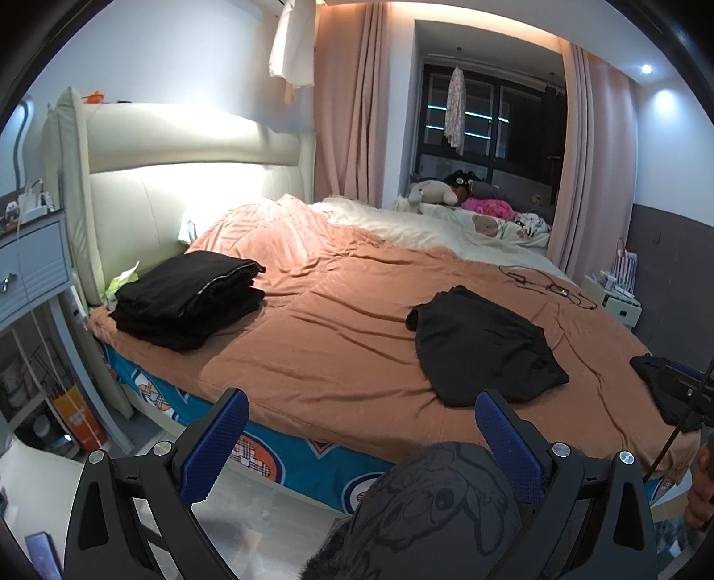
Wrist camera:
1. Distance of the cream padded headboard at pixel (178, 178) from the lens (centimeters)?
76.3 cm
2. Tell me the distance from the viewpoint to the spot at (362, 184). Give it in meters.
1.731 m
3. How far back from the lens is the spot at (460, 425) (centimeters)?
34.4 cm
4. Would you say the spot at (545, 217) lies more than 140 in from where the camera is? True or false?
false
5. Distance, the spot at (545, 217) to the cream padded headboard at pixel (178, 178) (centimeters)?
229.6 cm
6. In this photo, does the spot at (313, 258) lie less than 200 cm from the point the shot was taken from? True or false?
true
